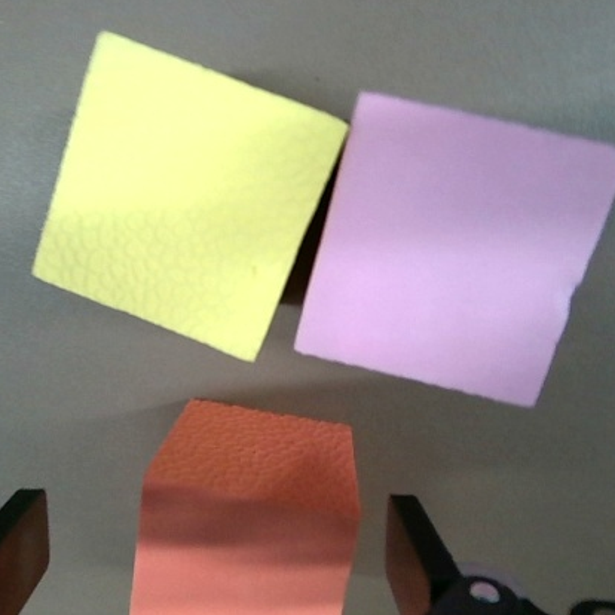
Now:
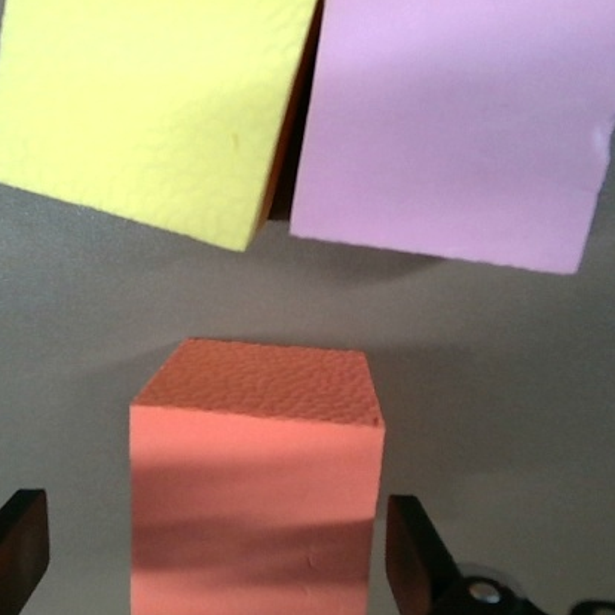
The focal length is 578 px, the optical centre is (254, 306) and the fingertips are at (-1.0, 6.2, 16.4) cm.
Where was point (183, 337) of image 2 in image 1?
[189, 398]
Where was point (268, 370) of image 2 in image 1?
[263, 442]
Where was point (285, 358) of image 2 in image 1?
[280, 429]
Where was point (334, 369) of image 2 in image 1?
[323, 445]
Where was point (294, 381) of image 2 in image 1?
[286, 456]
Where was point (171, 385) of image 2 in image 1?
[178, 455]
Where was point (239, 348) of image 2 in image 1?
[239, 414]
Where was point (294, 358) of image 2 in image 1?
[288, 430]
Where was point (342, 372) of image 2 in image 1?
[329, 449]
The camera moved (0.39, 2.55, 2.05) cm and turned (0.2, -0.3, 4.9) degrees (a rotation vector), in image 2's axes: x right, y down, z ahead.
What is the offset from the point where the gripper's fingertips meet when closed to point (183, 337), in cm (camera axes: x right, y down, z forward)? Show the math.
In image 1: (189, 398)
Lens distortion: small
With the camera's turn undone = (189, 398) rotated by (-0.2, 0.3, -4.9) degrees = (200, 405)
Shift in y = 405 - 337 = 68 px
Pixels from centre = 405 - 306 = 99 px
Depth = (focal length · move down - pixels from centre · move ahead) / shift = (578 · 2.55 - 99 · 2.05) / 68 = (1473.9 - 202.95) / 68 = 1270.95 / 68 = 18.7 cm
Right of the camera = (x - centre x) · depth / focal length = (183 - 254) · 18.7 / 578 = -2.3 cm
Down from the camera = (y - centre y) · depth / focal length = (337 - 306) · 18.7 / 578 = 1.0 cm
From the fingertips = (right, down, depth) - fingertips = (-2.3, 1.0, 18.7) - (-1.0, 6.2, 16.4) = (-1.3, -5.2, 2.3) cm
Between the fingers? no
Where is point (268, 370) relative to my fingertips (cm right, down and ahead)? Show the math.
In image 1: (263, 442)
Lens distortion: small
With the camera's turn undone = (263, 442) rotated by (-0.2, 0.3, -4.9) degrees = (278, 443)
Shift in y = 443 - 370 = 73 px
Pixels from centre = 443 - 306 = 137 px
Depth = (focal length · move down - pixels from centre · move ahead) / shift = (578 · 2.55 - 137 · 2.05) / 73 = (1473.9 - 280.85) / 73 = 1193.05 / 73 = 16.3 cm
Right of the camera = (x - centre x) · depth / focal length = (268 - 254) · 16.3 / 578 = 0.4 cm
Down from the camera = (y - centre y) · depth / focal length = (370 - 306) · 16.3 / 578 = 1.8 cm
From the fingertips = (right, down, depth) - fingertips = (0.4, 1.8, 16.3) - (-1.0, 6.2, 16.4) = (1.4, -4.4, -0.1) cm
Between the fingers? no
